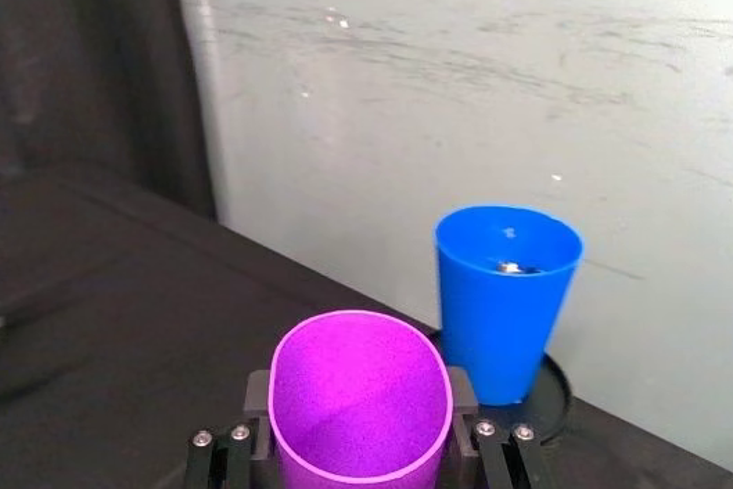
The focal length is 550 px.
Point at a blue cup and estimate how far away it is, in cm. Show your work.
Pixel: (506, 298)
Edges: (437, 280), (554, 325)
Size in pixels = √((554 − 437)² + (325 − 280)²) = 125 px
True size ≈ 5.2 cm
Depth = focal length × true size / size in pixels = 550 × 5.2 / 125 = 22.9 cm
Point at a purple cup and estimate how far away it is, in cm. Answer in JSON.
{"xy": [360, 417], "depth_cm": 17.3}
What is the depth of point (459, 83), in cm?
64.9
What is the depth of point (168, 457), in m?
0.35
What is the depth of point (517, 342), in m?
0.23
